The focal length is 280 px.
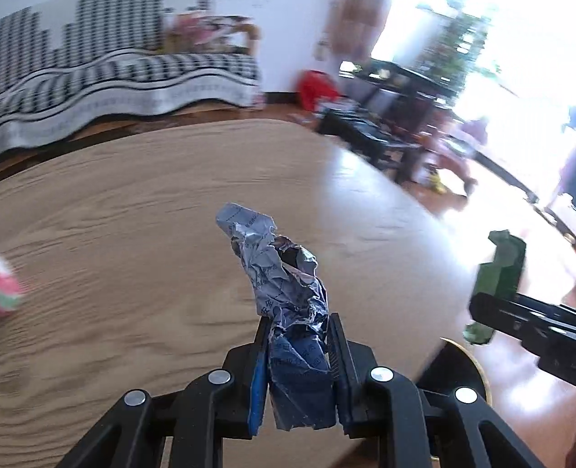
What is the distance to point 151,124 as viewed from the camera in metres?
0.941

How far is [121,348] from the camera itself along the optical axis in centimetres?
17.6

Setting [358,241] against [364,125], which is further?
[364,125]

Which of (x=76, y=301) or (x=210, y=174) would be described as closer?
(x=76, y=301)

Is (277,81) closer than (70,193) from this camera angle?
No

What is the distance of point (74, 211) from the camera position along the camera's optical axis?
0.272 m

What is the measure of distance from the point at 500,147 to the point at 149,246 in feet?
11.824

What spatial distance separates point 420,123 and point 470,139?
1.587 ft

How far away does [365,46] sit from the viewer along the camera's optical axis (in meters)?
1.968

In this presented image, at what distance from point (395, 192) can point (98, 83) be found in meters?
1.012

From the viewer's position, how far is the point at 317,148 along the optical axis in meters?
0.504

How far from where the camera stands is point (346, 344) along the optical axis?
0.090 meters

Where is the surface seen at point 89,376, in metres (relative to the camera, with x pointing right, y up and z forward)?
(-0.153, -0.104, 0.151)

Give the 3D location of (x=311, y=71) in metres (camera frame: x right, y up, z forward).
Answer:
(0.195, 1.434, 2.148)

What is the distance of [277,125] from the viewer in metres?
0.557

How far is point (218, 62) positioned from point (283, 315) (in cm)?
119.4

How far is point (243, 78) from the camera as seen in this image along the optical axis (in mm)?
1072

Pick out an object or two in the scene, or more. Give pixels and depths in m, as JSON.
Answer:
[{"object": "round wooden table", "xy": [114, 214], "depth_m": 0.280}]
